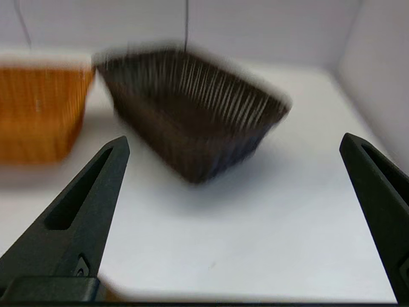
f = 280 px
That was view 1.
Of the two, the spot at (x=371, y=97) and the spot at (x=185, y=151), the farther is the spot at (x=371, y=97).
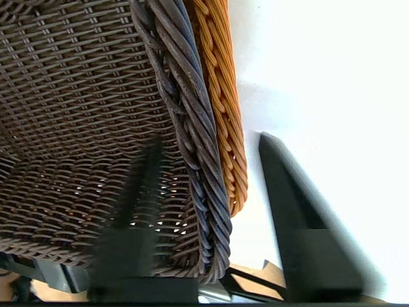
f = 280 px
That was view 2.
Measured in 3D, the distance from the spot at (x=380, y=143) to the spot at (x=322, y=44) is 12.5 centimetres.
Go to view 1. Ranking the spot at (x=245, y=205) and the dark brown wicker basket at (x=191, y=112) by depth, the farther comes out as the dark brown wicker basket at (x=191, y=112).
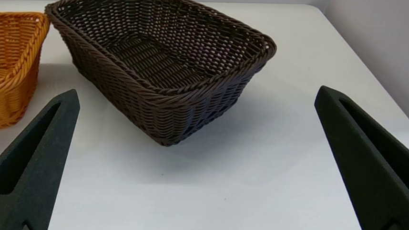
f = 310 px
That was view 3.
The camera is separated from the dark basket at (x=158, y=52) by 55.3 centimetres.
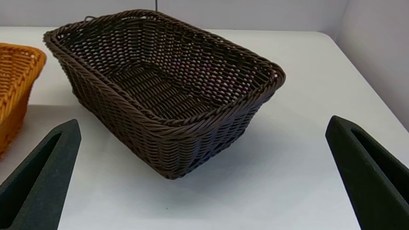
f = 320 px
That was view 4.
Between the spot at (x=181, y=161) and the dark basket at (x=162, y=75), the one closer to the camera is the spot at (x=181, y=161).
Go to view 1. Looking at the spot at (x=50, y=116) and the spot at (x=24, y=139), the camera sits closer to the spot at (x=24, y=139).
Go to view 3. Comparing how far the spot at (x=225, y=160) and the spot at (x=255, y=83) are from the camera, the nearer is the spot at (x=225, y=160).
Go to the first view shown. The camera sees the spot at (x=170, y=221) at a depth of 35.9 centimetres.
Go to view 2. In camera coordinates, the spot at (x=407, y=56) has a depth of 26.7 centimetres.
